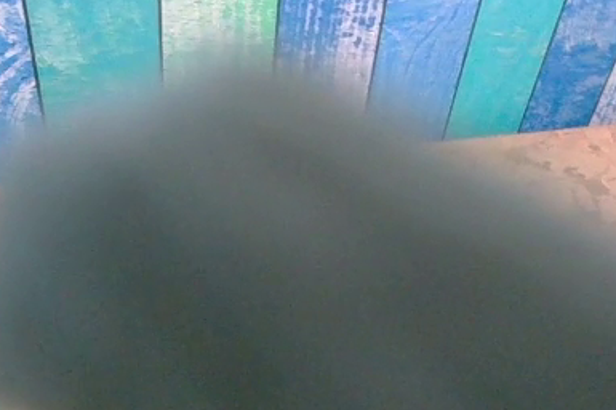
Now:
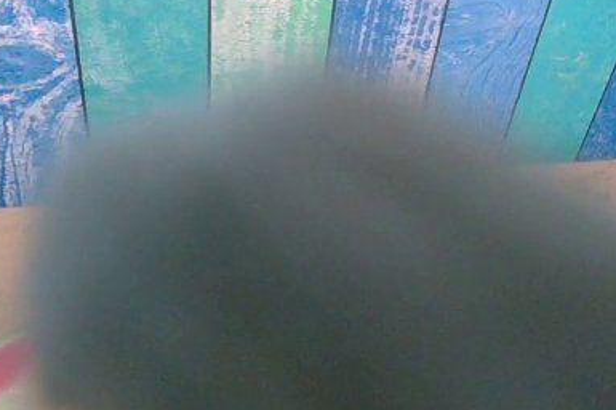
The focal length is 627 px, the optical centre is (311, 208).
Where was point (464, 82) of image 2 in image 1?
[409, 58]
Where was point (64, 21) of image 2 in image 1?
[15, 2]
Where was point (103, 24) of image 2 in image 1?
[54, 5]
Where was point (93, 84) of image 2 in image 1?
[46, 64]
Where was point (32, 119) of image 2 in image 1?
out of view
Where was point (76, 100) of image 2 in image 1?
[29, 81]
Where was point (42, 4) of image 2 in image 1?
out of view
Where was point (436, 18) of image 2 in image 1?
out of view
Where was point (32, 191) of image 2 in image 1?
out of view
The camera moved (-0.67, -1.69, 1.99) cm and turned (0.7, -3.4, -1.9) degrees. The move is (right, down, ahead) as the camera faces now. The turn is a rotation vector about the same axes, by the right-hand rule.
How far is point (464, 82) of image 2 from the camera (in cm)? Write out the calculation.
In image 1: (409, 58)
Lens distortion: small
With the camera's turn undone = (409, 58) rotated by (-0.7, 3.4, 1.9) degrees = (452, 68)
Disparity in y = 68 - 82 = -14 px
Pixels from centre = 68 - 208 = -140 px
Depth = (focal length * move down - pixels from centre * move ahead) / disparity = (627 * (-1.69) - (-140) * 1.99) / (-14) = (-1059.63 - (-278.6)) / (-14) = -781.03 / (-14) = 55.8 cm
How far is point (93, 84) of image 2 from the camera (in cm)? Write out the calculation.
In image 1: (46, 64)
Lens distortion: small
With the camera's turn undone = (46, 64) rotated by (-0.7, 3.4, 1.9) degrees = (94, 67)
Disparity in y = 67 - 84 = -17 px
Pixels from centre = 67 - 208 = -141 px
Depth = (focal length * move down - pixels from centre * move ahead) / disparity = (627 * (-1.69) - (-141) * 1.99) / (-17) = (-1059.63 - (-280.59)) / (-17) = -779.04 / (-17) = 45.8 cm
